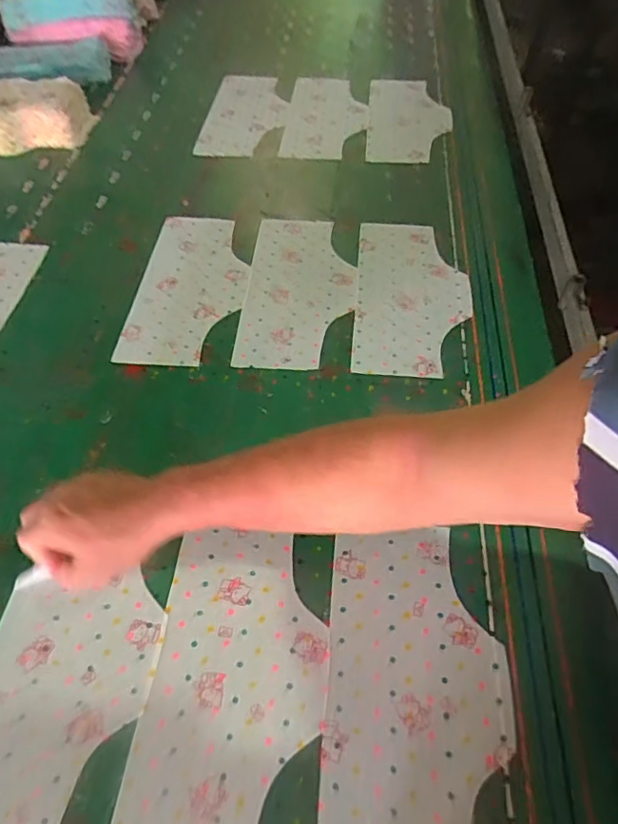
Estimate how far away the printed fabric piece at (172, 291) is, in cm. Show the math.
Edge pixels: (221, 219), (163, 366)
Real span ~ 24.1 cm
Span in the image = sqrt((221 - 163)**2 + (366 - 219)**2) = 158 px
Focal length ~ 550 px
Depth = focal length * real span / span in the image = 550 * 24.1 / 158 = 83.9 cm
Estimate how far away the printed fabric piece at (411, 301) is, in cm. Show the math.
Edge pixels: (413, 225), (413, 378)
Real span ~ 22.5 cm
Span in the image = 378 - 225 = 153 px
Depth = focal length * real span / span in the image = 550 * 22.5 / 153 = 80.9 cm
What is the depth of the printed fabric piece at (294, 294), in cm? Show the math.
Edge pixels: (294, 220), (294, 370)
Real span ~ 22.6 cm
Span in the image = 370 - 220 = 150 px
Depth = focal length * real span / span in the image = 550 * 22.6 / 150 = 82.9 cm
